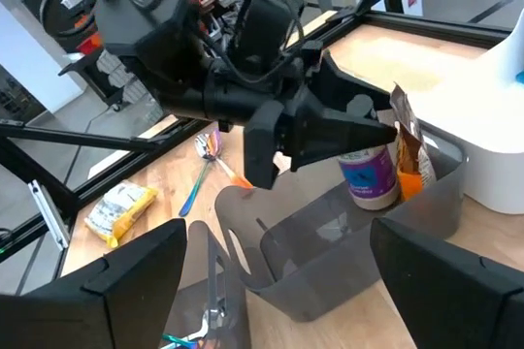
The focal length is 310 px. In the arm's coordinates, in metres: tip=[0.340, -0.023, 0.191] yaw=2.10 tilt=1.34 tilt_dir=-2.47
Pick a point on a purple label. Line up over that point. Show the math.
Purple label: at (369, 178)
Spot straight below the gripper: below the image
Error right in the image ≈ 0.040 m
Error up in the image ≈ 0.144 m
Image right, in the arm's axes = (cos(yaw), sin(yaw)) = (cos(2.10), sin(2.10)) = (-0.505, 0.863)
Image up, in the arm's axes = (-sin(yaw), cos(yaw)) = (-0.863, -0.505)
Move = error right · image right + error up · image up = 0.040 · (-0.505, 0.863) + 0.144 · (-0.863, -0.505) = (-0.144, -0.038) m
Goal = tip + move = (0.340, -0.023) + (-0.144, -0.038) = (0.196, -0.061) m
Length of the move = √((-0.144)² + (-0.038)²) = 0.149 m
Lined up before moving (within 0.02 m)? 0.149 ≥ 0.02, so no
